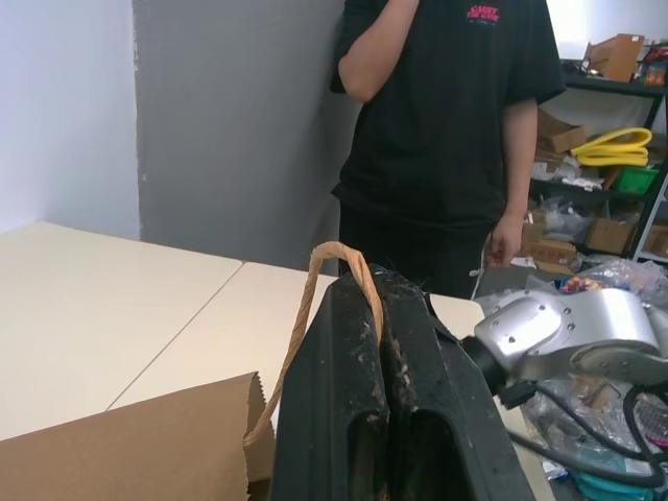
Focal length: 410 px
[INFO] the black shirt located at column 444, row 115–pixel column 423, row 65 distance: 0.110 m
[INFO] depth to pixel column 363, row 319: 0.070 m
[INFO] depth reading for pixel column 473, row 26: 0.807 m
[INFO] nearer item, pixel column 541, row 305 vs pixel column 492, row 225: pixel column 541, row 305
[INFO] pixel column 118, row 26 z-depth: 0.747 m
